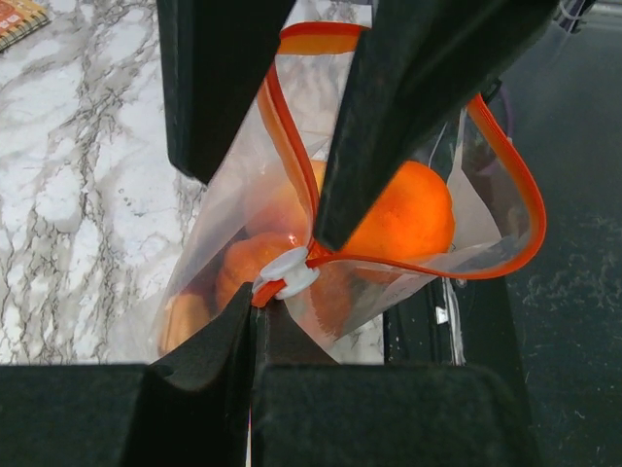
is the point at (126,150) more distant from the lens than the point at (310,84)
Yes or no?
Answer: No
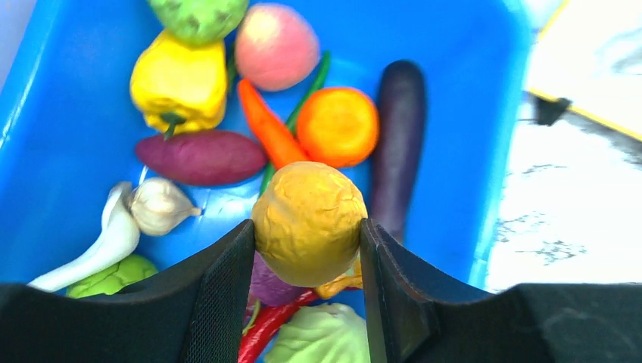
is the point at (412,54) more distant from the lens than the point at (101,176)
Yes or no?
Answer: Yes
